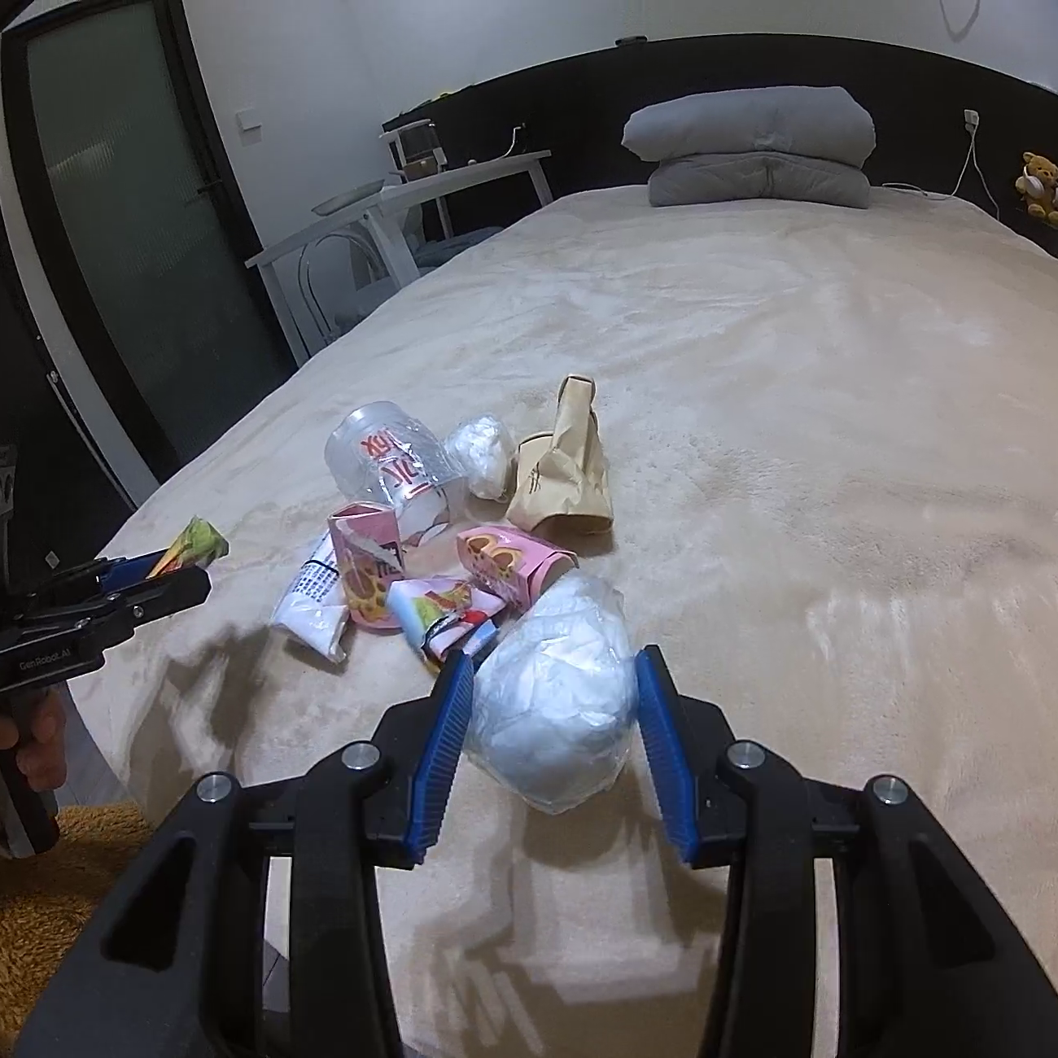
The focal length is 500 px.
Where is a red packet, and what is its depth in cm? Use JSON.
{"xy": [512, 563], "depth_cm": 21.6}
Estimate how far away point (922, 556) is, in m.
0.196
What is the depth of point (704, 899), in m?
0.132
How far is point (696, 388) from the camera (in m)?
0.334
